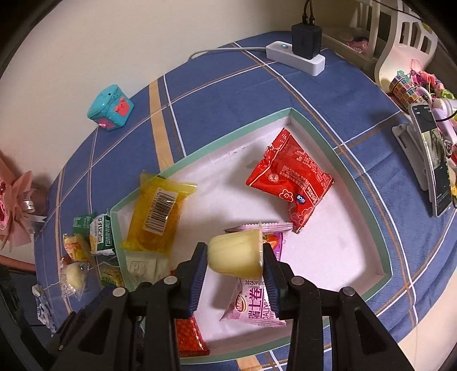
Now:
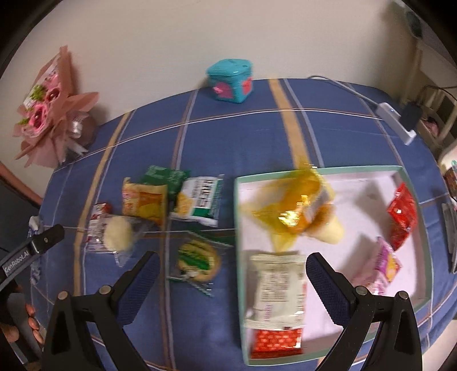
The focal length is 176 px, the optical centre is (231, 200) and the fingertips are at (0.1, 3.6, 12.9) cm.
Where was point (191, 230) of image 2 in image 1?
[105, 261]
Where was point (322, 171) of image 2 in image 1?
[173, 168]
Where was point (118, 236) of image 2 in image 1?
[72, 280]
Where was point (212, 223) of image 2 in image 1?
[110, 252]
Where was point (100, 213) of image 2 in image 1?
[62, 266]
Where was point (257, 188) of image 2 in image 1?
[130, 210]
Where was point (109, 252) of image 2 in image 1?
[73, 292]
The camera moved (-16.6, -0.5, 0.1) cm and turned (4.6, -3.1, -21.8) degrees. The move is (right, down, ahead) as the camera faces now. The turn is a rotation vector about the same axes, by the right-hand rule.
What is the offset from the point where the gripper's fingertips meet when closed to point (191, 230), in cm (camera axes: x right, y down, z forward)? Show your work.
Same point in image 1: (105, 261)
Lens distortion: too large to triangulate
Depth by eye ≈ 23.2 cm
Right of the camera = (x - centre x) · depth / focal length = (191 - 231) · 23.2 / 176 = -5.3 cm
Down from the camera = (y - centre y) · depth / focal length = (230 - 200) · 23.2 / 176 = 4.0 cm
Offset = (right, down, depth) - fingertips = (-5.3, 4.0, 23.2) - (0.1, 3.6, 12.9) = (-5.4, 0.4, 10.3) cm
Is that point where the fingertips would close? no
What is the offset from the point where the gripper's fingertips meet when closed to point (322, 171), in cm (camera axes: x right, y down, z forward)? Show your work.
Same point in image 1: (173, 168)
Lens distortion: too large to triangulate
Depth by eye ≈ 21.3 cm
Right of the camera ≈ 12.2 cm
Down from the camera ≈ -4.0 cm
Offset = (right, down, depth) - fingertips = (12.2, -4.0, 21.3) - (0.1, 3.6, 12.9) = (12.1, -7.6, 8.4) cm
Is that point where the fingertips would close? no
